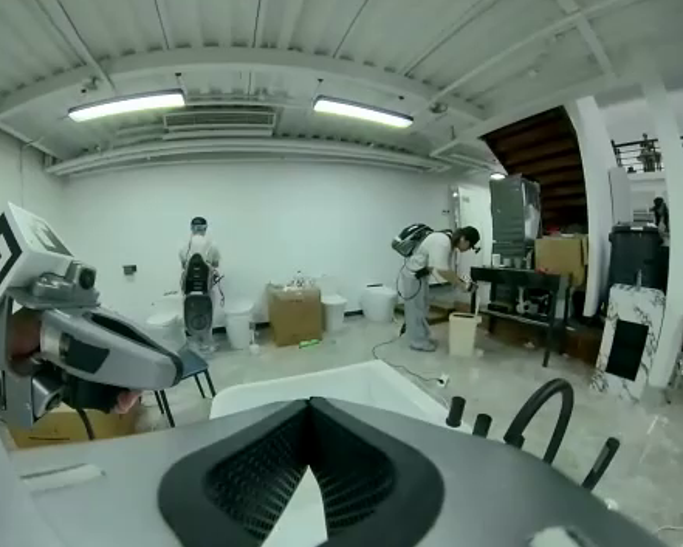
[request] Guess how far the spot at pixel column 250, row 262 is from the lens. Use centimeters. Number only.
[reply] 330.8
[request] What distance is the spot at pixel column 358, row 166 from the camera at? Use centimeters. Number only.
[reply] 384.1
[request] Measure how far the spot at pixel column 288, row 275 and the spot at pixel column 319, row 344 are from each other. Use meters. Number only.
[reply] 1.242
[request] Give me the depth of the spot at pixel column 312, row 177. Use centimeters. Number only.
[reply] 358.0
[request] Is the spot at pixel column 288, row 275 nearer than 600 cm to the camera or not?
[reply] yes
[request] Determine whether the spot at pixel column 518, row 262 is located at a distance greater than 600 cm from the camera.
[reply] no
